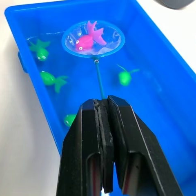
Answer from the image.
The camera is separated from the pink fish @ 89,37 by 7.7 inches.
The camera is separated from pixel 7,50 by 9.7 inches.
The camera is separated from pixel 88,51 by 7.5 inches.
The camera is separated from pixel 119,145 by 2.4 inches.
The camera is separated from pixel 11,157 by 7.4 inches.
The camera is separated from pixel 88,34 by 7.7 inches.
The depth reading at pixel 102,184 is 2.5 inches.
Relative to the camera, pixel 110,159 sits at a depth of 2.5 inches.
